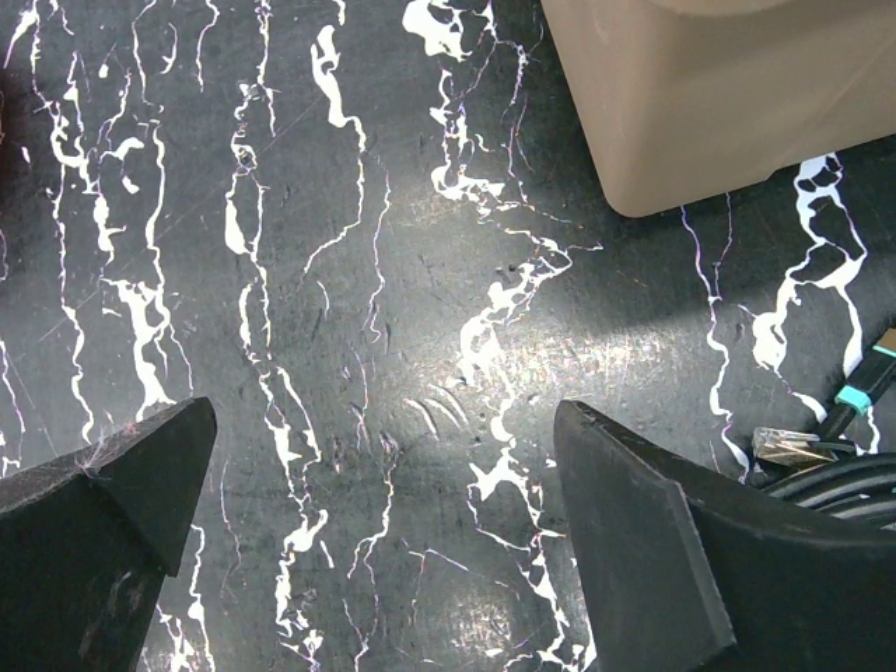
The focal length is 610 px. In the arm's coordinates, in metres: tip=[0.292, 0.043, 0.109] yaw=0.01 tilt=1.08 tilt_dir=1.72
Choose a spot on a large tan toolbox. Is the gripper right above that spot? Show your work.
Large tan toolbox: pixel (728, 87)
Going straight down, the gripper lands at: (450, 431)
Gap right in the picture ≈ 0.087 m
Gap up in the picture ≈ 0.073 m
Picture right, in the arm's axes = (cos(yaw), sin(yaw)) = (cos(0.01), sin(0.01)) = (1.000, 0.010)
Picture up, in the arm's axes = (-sin(yaw), cos(yaw)) = (-0.010, 1.000)
Move = gap right · picture right + gap up · picture up = 0.087 · (1.000, 0.010) + 0.073 · (-0.010, 1.000) = (0.086, 0.074) m
Target = tip + move = (0.292, 0.043) + (0.086, 0.074) = (0.378, 0.117) m
Length of the move = √(0.086² + 0.074²) = 0.113 m
Lined up (within 0.02 m)? 0.113 ≥ 0.02, so no
